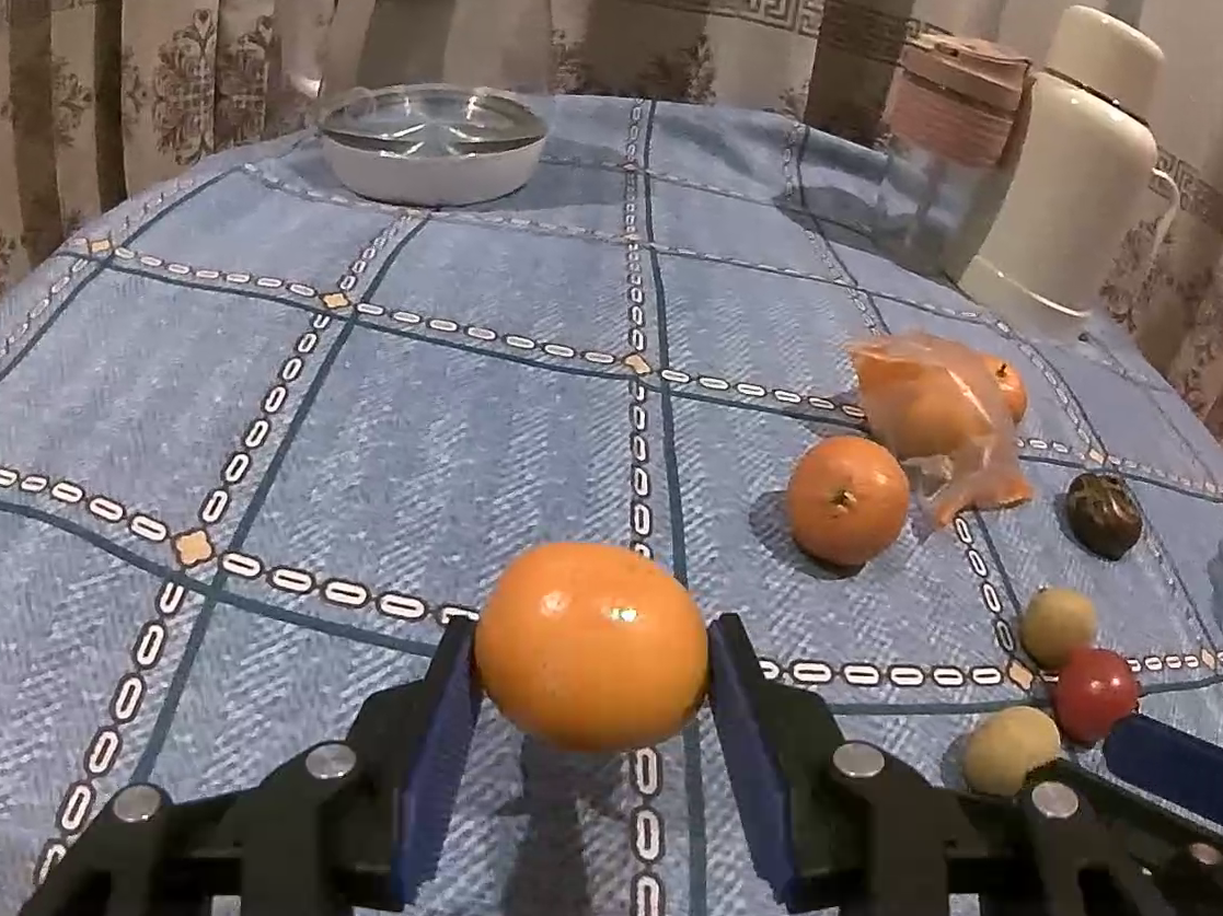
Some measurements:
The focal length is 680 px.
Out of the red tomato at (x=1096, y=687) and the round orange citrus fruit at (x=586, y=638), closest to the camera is the round orange citrus fruit.
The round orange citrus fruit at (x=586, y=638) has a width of 39 mm.
